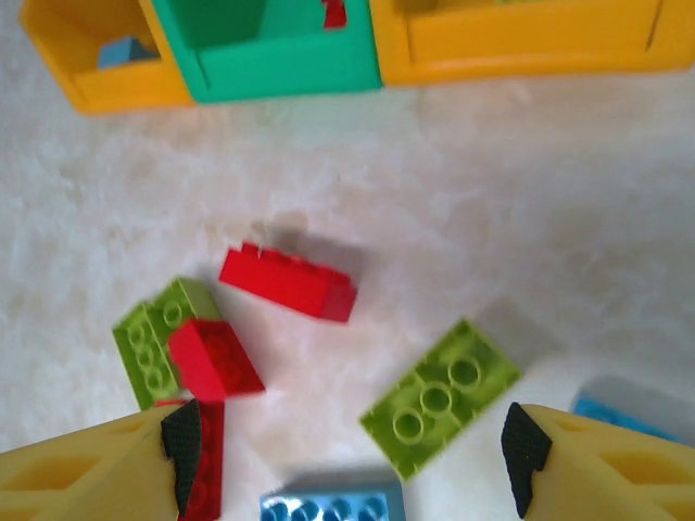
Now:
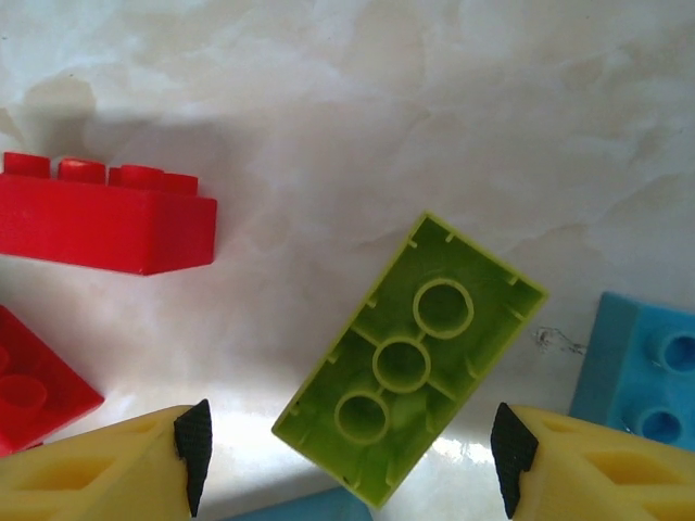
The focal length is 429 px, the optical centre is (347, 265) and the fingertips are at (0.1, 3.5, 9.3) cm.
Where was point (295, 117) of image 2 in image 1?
[410, 255]
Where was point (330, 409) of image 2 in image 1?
[391, 418]
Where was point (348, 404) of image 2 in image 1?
[402, 417]
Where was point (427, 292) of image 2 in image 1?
[457, 363]
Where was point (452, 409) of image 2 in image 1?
[458, 433]
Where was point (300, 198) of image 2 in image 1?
[403, 298]
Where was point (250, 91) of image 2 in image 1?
[389, 236]
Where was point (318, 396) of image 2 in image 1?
[386, 409]
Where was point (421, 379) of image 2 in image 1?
[445, 411]
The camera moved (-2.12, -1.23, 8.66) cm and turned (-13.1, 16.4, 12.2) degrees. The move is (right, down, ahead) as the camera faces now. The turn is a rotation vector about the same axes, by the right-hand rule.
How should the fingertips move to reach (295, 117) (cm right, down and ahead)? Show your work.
Same point in image 1: (410, 255)
Lens distortion: small
With the camera's turn undone = (410, 255) rotated by (13.1, -16.4, -12.2) degrees = (272, 154)
Disparity in y = 154 - 117 = 37 px
Pixels from centre = 154 - 265 = -111 px
Depth = (focal length * move down - pixels from centre * move ahead) / disparity = (429 * (-1.23) - (-111) * 8.66) / 37 = (-527.67 - (-961.26)) / 37 = 433.59 / 37 = 11.7 cm
Right of the camera = (x - centre x) * depth / focal length = (295 - 347) * 11.7 / 429 = -1.4 cm
Down from the camera = (y - centre y) * depth / focal length = (117 - 265) * 11.7 / 429 = -4.0 cm
From the fingertips = (right, down, depth) - fingertips = (-1.4, -4.0, 11.7) - (0.1, 3.5, 9.3) = (-1.5, -7.5, 2.4) cm
Would closing now pinch that exact spot? no
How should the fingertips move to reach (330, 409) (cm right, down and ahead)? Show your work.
Same point in image 1: (391, 418)
Lens distortion: small
With the camera's turn undone = (391, 418) rotated by (13.1, -16.4, -12.2) degrees = (288, 315)
Disparity in y = 315 - 409 = -94 px
Pixels from centre = 315 - 265 = 50 px
Depth = (focal length * move down - pixels from centre * move ahead) / disparity = (429 * (-1.23) - 50 * 8.66) / (-94) = (-527.67 - 433) / (-94) = -960.67 / (-94) = 10.2 cm
Right of the camera = (x - centre x) * depth / focal length = (330 - 347) * 10.2 / 429 = -0.4 cm
Down from the camera = (y - centre y) * depth / focal length = (409 - 265) * 10.2 / 429 = 3.4 cm
From the fingertips = (right, down, depth) - fingertips = (-0.4, 3.4, 10.2) - (0.1, 3.5, 9.3) = (-0.5, -0.1, 0.9) cm
Would closing now pinch that exact spot? maybe
